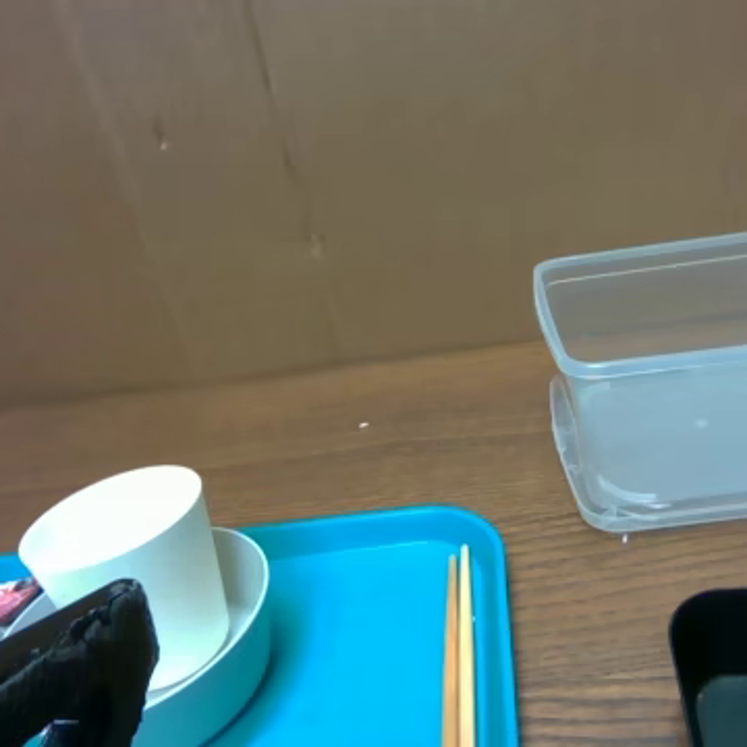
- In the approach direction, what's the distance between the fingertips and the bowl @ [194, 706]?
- roughly 11.6 cm
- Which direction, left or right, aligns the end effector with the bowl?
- left
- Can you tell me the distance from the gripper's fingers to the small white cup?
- roughly 27.8 cm
